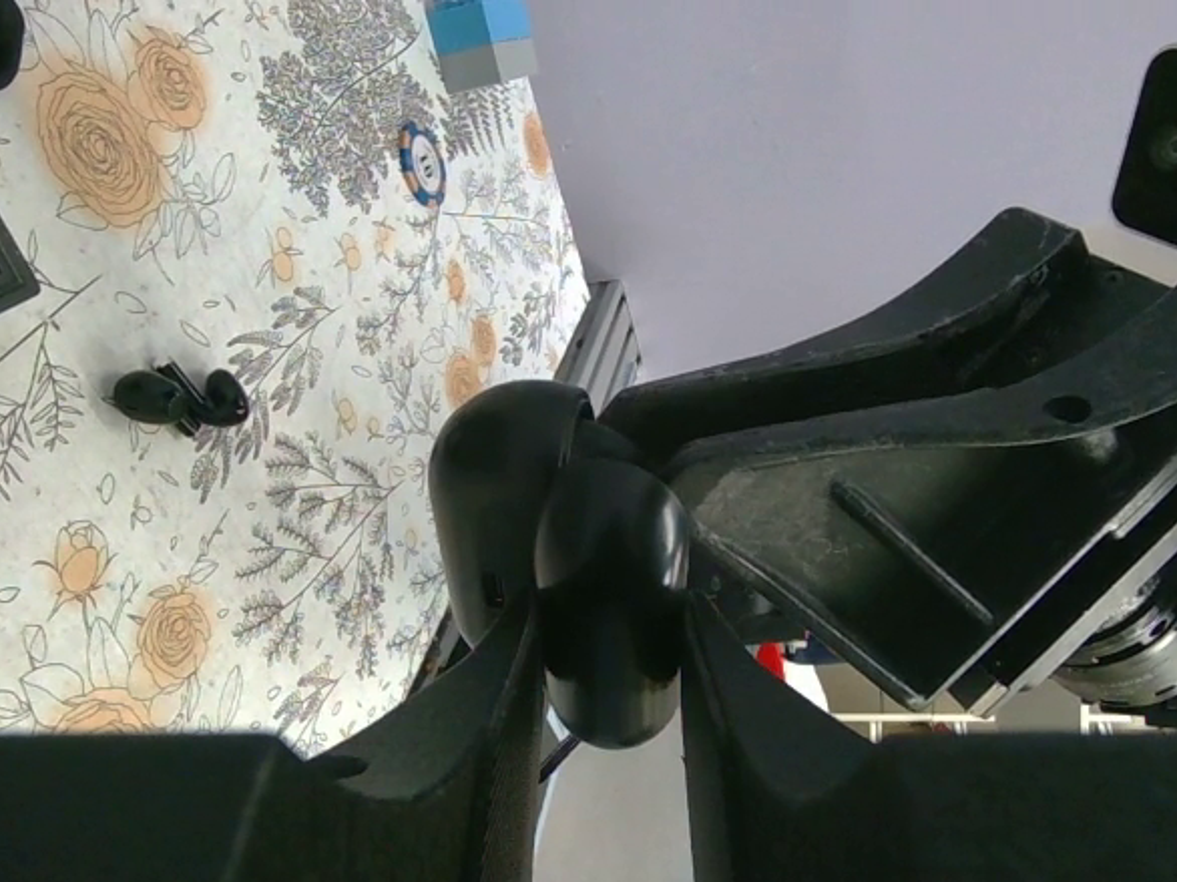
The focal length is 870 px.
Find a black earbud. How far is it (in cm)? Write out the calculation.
Location: (155, 396)
Opposite edges: (113, 391), (248, 408)
Size in the image = √((248 - 113)² + (408 - 391)²) = 136 px
Physical size ≈ 4.1 cm
Depth = focal length · physical size / size in the image = 870 · 4.1 / 136 = 26.2 cm
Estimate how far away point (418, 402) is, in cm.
40.3
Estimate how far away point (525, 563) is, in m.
0.14
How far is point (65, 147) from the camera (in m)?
0.23
